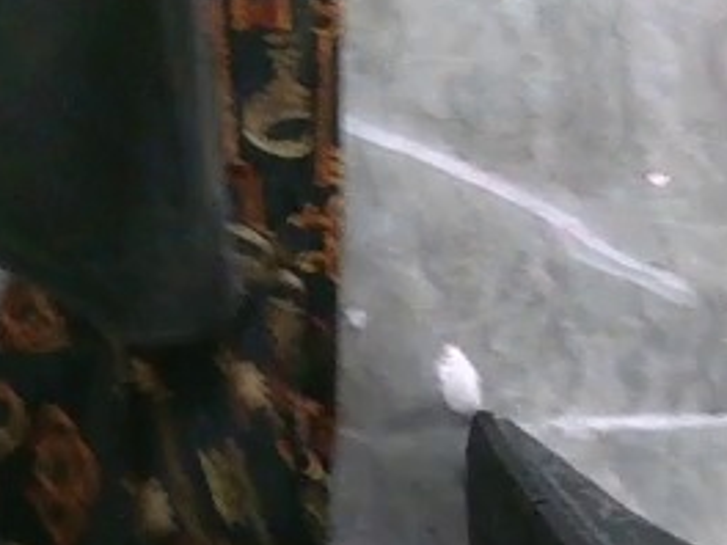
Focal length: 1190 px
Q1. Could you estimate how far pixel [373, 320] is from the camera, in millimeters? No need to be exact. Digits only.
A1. 156

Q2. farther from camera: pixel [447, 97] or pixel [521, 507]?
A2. pixel [447, 97]

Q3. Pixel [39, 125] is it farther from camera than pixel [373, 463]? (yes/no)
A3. No

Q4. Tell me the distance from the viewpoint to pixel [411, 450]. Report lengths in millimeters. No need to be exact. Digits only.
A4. 154

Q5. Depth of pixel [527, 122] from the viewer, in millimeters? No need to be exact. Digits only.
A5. 162

